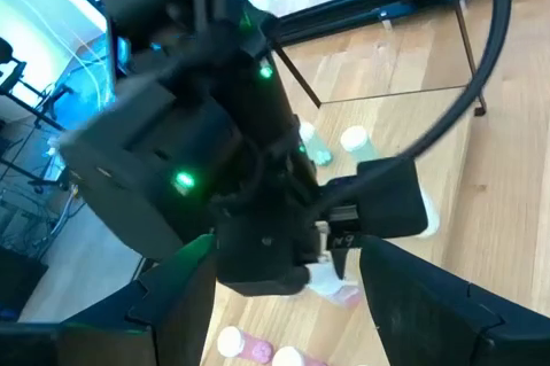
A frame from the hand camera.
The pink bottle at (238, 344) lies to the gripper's left.
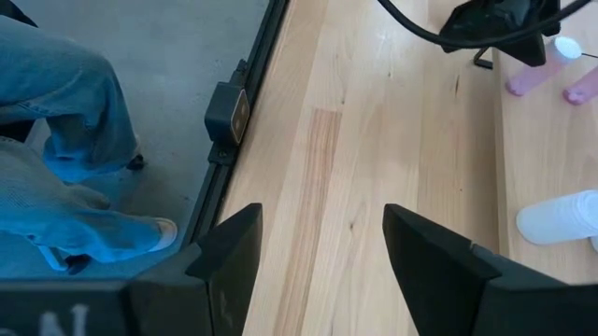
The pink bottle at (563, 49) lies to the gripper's right.
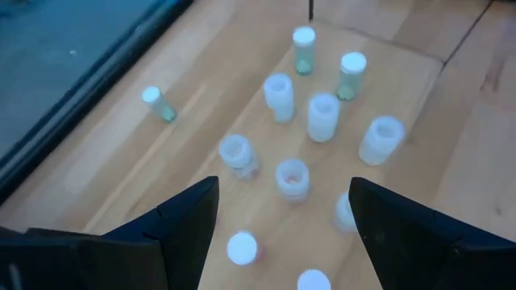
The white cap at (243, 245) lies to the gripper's left.
